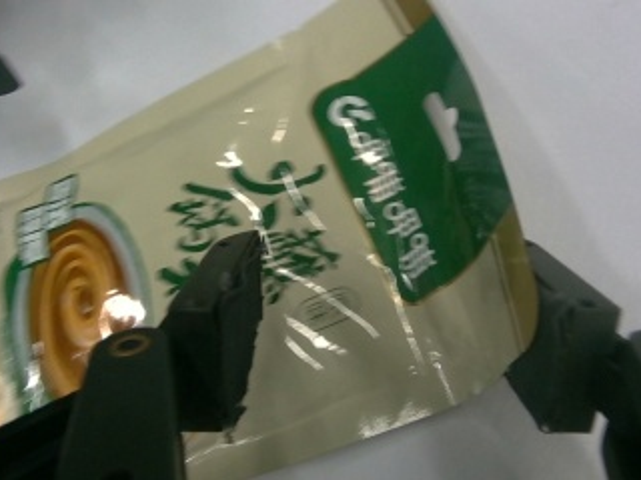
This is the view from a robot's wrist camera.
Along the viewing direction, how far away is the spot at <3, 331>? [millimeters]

It's about 142 mm away.

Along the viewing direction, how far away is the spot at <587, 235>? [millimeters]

It's about 116 mm away.

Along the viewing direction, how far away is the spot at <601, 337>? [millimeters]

It's about 68 mm away.

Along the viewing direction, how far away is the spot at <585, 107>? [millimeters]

It's about 125 mm away.

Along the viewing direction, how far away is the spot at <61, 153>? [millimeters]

It's about 172 mm away.

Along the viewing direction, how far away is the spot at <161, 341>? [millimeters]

It's about 68 mm away.

